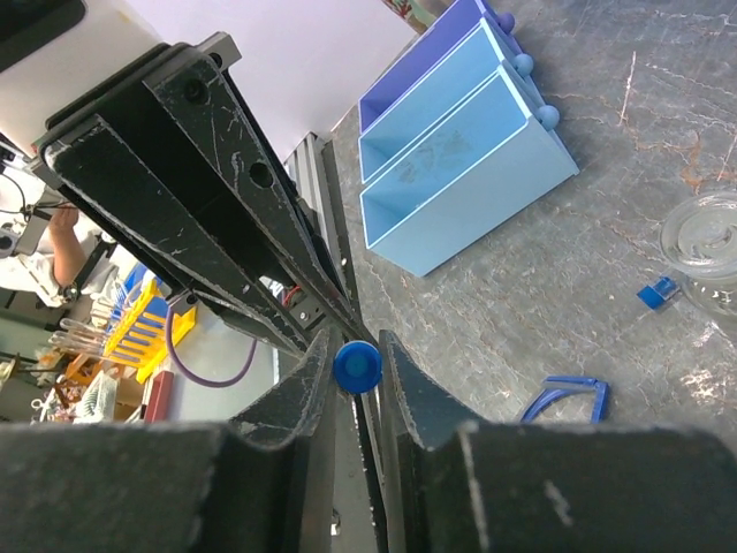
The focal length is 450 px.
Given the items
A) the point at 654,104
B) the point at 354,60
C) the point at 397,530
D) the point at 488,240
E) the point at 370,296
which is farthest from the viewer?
the point at 354,60

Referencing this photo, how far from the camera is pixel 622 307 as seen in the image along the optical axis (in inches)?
11.17

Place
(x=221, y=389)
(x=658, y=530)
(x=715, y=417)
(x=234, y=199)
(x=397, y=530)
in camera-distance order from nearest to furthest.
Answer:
(x=658, y=530), (x=397, y=530), (x=234, y=199), (x=715, y=417), (x=221, y=389)

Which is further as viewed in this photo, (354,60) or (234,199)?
(354,60)

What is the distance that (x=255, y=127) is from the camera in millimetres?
161

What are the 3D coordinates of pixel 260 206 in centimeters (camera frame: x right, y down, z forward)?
(-3.7, -2.5, 15.8)

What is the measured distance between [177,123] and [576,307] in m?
0.270

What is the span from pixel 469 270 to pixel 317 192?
0.345 meters

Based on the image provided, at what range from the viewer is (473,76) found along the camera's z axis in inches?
16.90

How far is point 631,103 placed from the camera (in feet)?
1.102

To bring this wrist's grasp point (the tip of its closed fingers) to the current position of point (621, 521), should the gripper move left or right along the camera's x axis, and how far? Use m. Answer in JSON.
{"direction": "right", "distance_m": 0.019}

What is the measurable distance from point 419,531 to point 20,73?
6.57 inches

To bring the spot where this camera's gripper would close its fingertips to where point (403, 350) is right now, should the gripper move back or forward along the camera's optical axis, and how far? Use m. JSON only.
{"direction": "back", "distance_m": 0.031}

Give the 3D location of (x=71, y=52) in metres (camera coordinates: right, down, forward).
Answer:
(-0.093, -0.071, 0.141)

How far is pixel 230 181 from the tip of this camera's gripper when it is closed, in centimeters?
7.0

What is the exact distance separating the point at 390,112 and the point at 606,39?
0.199m

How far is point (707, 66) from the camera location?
30.4cm

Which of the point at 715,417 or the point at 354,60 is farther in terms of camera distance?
the point at 354,60

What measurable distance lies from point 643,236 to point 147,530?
32.9cm

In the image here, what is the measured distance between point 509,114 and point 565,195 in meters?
0.087

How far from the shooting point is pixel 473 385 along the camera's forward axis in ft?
1.127

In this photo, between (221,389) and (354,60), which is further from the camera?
(354,60)

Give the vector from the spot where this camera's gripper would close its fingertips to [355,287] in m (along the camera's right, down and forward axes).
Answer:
(-0.011, -0.009, 0.367)

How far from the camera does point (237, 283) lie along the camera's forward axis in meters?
0.156

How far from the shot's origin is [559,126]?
1.248ft

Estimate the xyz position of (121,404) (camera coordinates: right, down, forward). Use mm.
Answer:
(-1418, 737, 2586)

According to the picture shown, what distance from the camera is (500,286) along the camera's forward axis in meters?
0.361
